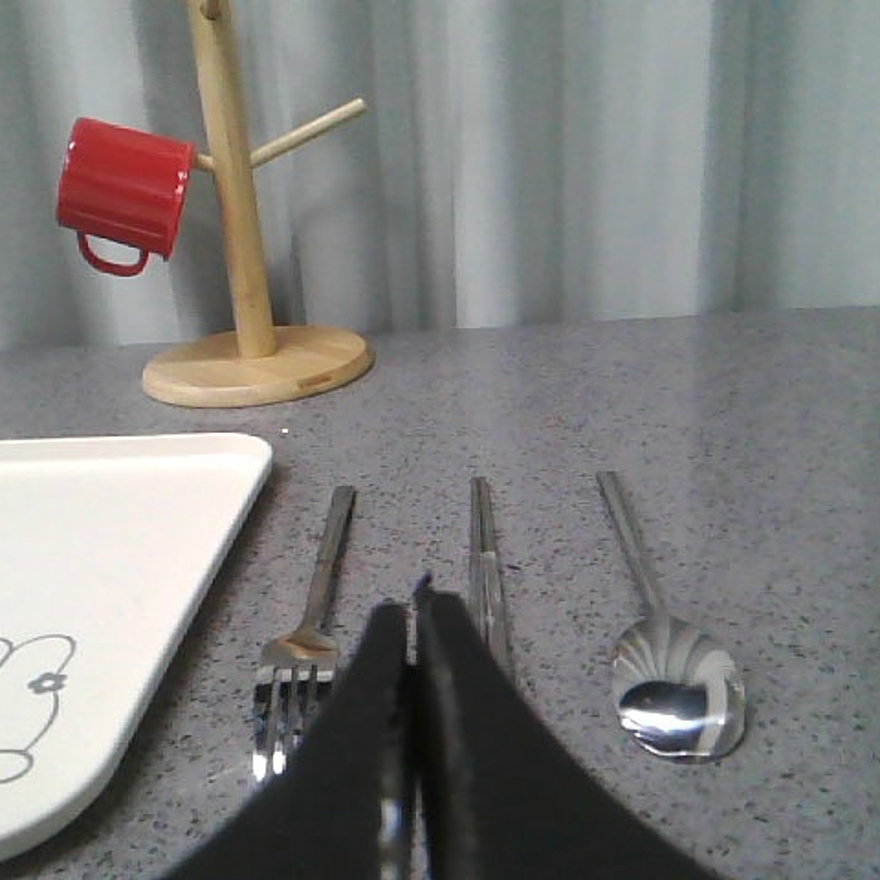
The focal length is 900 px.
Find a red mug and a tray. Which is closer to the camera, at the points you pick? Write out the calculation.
Red mug: at (123, 175), depth ≈ 50.9 cm
Tray: at (13, 585), depth ≈ 35.2 cm
Comparison: 35.2 < 50.9
Closer: tray
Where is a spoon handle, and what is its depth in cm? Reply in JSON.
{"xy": [609, 481], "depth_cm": 40.5}
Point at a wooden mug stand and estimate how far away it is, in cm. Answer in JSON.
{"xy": [253, 365], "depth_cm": 57.4}
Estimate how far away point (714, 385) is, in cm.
51.5
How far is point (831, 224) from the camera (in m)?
0.640
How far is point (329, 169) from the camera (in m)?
0.642
